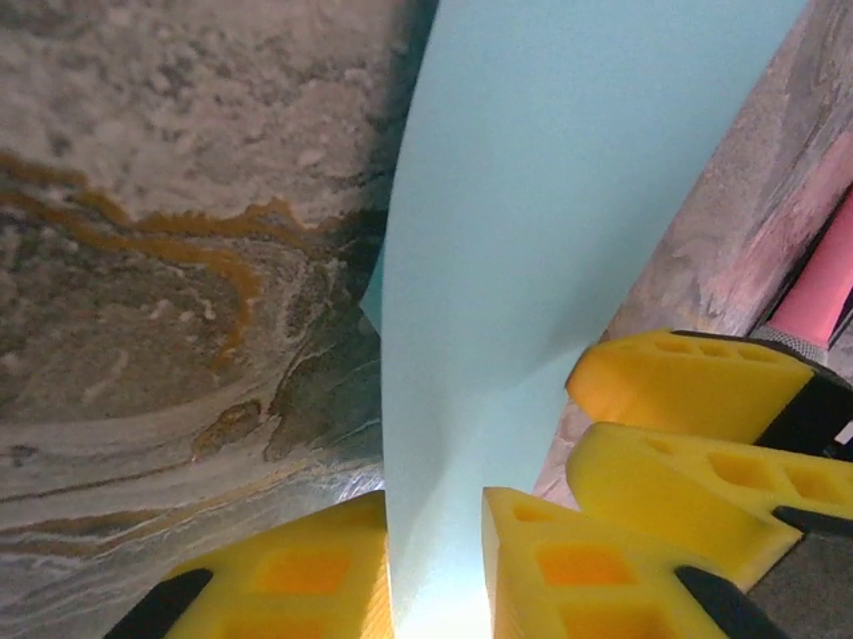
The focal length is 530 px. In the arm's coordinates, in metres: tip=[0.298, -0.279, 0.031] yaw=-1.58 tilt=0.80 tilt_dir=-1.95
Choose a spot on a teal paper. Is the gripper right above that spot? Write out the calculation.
Teal paper: at (567, 120)
Going straight down, the gripper lands at: (410, 487)
Gap right in the image: about 0.037 m
Gap up in the image: about 0.058 m
Image right, in the arm's axes = (cos(yaw), sin(yaw)) = (cos(-1.58), sin(-1.58)) = (-0.009, -1.000)
Image up, in the arm's axes = (-sin(yaw), cos(yaw)) = (1.000, -0.009)
Move = gap right * image right + gap up * image up = 0.037 * (-0.009, -1.000) + 0.058 * (1.000, -0.009) = (0.058, -0.038) m
Goal = tip + move = (0.298, -0.279) + (0.058, -0.038) = (0.356, -0.317) m
Distance to move = sqrt(0.058^2 + (-0.038)^2) = 0.069 m
Lined up (within 0.02 m)? 0.069 >= 0.02, so no
